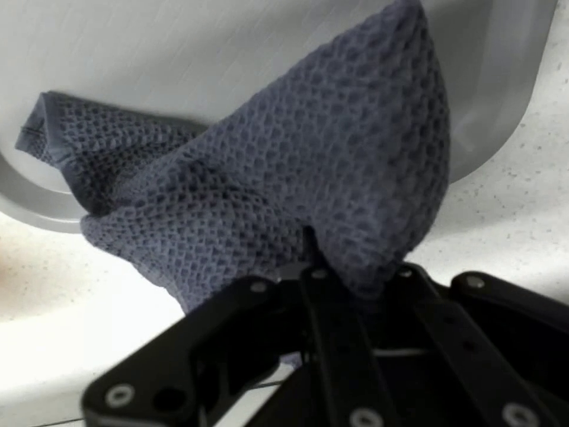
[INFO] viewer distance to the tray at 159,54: 21.0 centimetres.
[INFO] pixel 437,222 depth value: 29.5 centimetres.
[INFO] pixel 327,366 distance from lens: 8.3 centimetres.
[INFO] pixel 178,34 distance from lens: 20.5 centimetres.
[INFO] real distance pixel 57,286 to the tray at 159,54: 20.2 centimetres.
